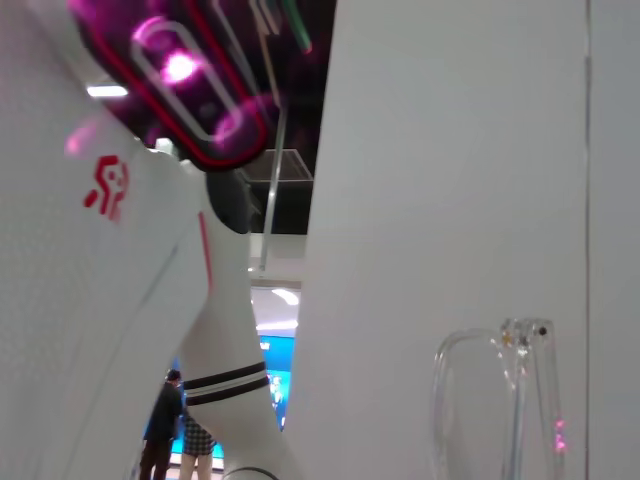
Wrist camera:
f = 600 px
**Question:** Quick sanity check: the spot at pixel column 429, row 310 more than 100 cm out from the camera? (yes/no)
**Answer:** No.

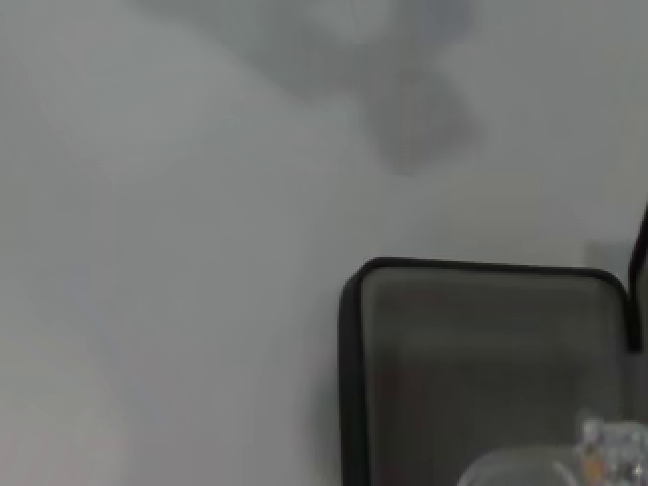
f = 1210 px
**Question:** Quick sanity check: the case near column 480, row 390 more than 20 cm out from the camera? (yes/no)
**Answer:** Yes.

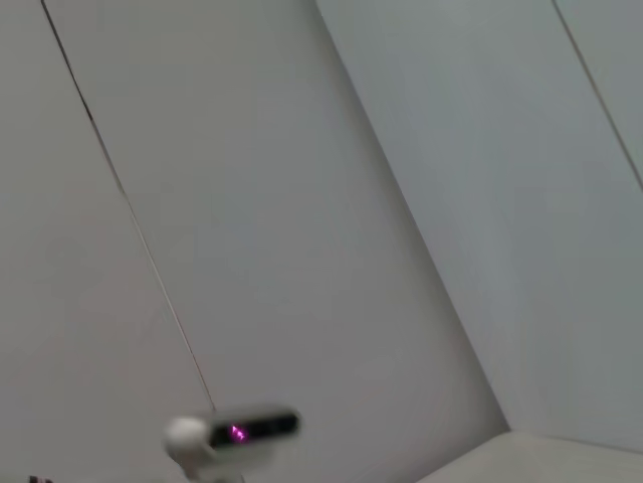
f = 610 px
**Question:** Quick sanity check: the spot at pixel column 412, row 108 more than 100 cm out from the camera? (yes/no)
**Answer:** No.

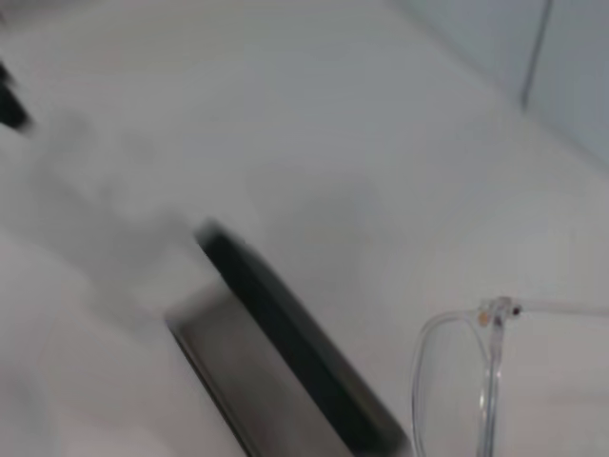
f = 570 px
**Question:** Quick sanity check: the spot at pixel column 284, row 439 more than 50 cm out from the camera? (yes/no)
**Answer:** No.

